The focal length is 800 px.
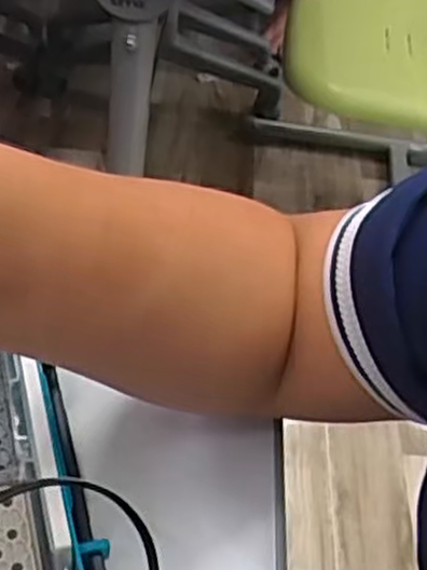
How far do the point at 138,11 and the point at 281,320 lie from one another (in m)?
0.602

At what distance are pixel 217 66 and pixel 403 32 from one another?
17.73 inches

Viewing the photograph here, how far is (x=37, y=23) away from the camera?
1.601m

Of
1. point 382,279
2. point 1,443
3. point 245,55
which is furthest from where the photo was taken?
point 245,55

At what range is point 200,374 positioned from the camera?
0.987 ft

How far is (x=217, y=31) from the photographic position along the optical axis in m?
1.508

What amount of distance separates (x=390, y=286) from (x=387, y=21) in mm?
878

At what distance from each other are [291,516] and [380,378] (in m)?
0.732

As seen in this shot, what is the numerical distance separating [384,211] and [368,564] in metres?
0.793

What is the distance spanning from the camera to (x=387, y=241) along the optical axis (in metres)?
0.287

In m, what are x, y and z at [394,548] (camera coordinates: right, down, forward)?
(0.216, 0.317, 0.991)

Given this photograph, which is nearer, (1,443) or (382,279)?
(382,279)

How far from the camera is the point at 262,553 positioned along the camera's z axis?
0.338 metres

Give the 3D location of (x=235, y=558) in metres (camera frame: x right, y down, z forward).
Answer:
(0.009, 0.113, 0.335)

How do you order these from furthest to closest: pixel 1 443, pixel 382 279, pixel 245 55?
pixel 245 55, pixel 1 443, pixel 382 279

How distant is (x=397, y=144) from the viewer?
1.438m

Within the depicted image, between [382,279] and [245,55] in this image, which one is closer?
[382,279]

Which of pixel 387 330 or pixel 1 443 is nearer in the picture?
pixel 387 330

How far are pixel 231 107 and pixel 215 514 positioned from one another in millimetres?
1321

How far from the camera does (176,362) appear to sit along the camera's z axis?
0.947 ft

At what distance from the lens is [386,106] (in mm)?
1044

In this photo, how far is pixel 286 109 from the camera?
1.490 meters

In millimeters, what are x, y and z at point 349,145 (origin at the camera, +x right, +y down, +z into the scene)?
(245, -254, 1466)
